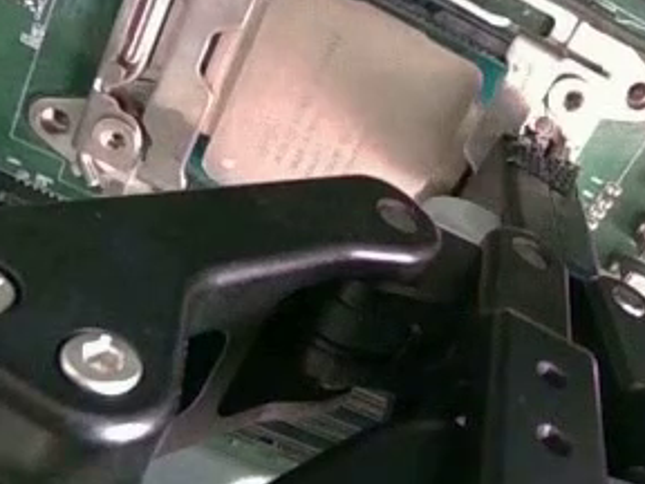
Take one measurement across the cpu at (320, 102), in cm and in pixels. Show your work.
True size ≈ 4.3 cm
Opposite edges: (241, 69), (465, 164)
Size in pixels = √((465 − 241)² + (164 − 69)²) = 243 px
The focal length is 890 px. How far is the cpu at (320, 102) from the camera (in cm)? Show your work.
Depth = focal length × true size / size in pixels = 890 × 4.3 / 243 = 15.7 cm
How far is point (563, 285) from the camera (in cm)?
11.8
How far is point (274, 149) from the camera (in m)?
0.161
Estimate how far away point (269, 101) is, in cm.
15.7
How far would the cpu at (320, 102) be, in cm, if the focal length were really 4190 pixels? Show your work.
Depth = focal length × true size / size in pixels = 4190 × 4.3 / 243 = 74.1 cm
